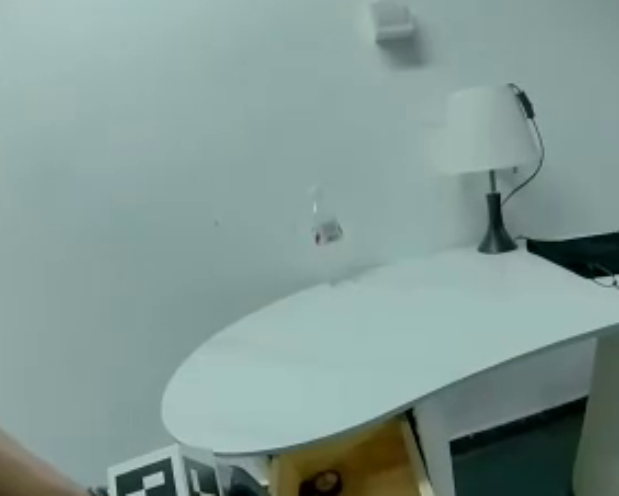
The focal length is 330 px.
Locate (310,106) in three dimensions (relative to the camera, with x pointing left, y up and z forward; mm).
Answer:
(5, 339, 830)

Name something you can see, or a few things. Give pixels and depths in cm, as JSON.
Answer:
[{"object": "lamp", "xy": [479, 132], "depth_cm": 64.0}, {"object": "drawer", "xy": [352, 459], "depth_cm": 48.3}]

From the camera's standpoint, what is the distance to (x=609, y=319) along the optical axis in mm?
321

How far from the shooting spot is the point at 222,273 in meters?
0.899

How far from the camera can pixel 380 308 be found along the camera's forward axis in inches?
22.99

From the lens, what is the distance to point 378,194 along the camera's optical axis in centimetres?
84.9

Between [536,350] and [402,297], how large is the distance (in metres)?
0.302

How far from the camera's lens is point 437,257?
2.653ft

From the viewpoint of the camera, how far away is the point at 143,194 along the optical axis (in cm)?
87.8

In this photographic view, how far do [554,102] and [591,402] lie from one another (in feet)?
2.712

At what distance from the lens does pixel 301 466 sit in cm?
48.3

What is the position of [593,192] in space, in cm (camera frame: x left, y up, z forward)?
(-81.0, 22.9, 79.9)

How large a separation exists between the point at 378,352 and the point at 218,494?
0.910ft

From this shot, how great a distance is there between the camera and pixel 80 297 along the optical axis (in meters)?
0.930

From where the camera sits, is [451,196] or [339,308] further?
[451,196]

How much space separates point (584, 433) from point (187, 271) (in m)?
1.183

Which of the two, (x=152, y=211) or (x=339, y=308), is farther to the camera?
(x=152, y=211)

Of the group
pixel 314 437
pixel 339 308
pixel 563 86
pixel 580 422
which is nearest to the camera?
pixel 314 437
